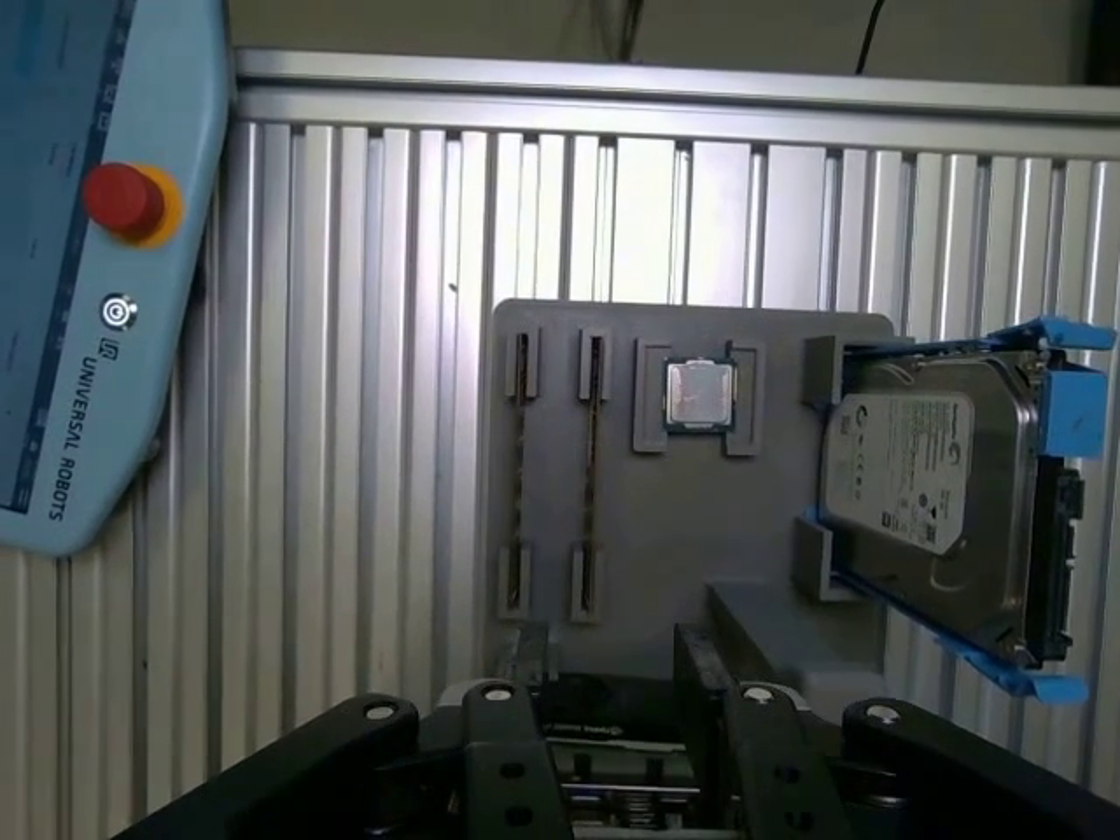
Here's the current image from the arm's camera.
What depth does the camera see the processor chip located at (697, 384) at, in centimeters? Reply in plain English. In this image, the depth of the processor chip located at (697, 384) is roughly 34.4 cm.
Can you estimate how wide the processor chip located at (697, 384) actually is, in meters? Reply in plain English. The processor chip located at (697, 384) measures 0.034 m across.
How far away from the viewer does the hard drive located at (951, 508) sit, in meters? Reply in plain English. Measured from the camera, the hard drive located at (951, 508) is 0.246 m away.
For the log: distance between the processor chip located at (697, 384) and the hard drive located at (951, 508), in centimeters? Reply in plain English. The hard drive located at (951, 508) lies at a distance from the processor chip located at (697, 384) of about 13.1 cm.
